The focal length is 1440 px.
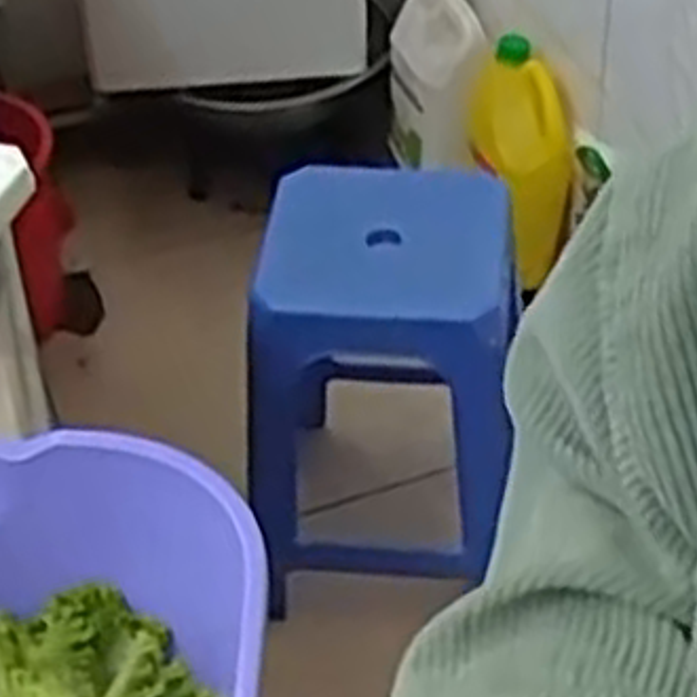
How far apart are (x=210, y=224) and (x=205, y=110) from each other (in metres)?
0.19

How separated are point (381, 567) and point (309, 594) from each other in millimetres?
88

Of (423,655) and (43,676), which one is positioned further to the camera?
(43,676)

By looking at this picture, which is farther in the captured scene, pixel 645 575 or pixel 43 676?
pixel 43 676

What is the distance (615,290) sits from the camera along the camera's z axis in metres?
0.36

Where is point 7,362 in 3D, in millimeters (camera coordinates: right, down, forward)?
(-200, 9, 873)

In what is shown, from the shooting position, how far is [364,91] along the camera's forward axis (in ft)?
7.20

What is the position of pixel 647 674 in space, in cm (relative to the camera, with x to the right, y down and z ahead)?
(7.5, 8.2, 35.4)

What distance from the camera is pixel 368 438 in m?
1.94

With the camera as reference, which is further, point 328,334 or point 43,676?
point 328,334

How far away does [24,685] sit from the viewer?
557 millimetres

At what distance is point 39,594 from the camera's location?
691 millimetres

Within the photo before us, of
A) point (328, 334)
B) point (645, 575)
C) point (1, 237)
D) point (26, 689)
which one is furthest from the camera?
point (328, 334)

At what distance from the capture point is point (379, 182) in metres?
1.59

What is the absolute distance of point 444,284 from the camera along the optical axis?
4.748ft

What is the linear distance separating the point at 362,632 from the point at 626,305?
128.9cm

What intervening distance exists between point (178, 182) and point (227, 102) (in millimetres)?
176

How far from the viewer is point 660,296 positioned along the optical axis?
34.6 centimetres

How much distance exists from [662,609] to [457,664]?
0.06 m

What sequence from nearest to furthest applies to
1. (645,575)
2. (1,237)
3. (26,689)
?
(645,575) → (26,689) → (1,237)

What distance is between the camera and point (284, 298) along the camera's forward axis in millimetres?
1480

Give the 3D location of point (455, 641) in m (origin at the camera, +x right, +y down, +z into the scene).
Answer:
(0.029, 0.079, 0.386)

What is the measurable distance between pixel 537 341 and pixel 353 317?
104.4cm
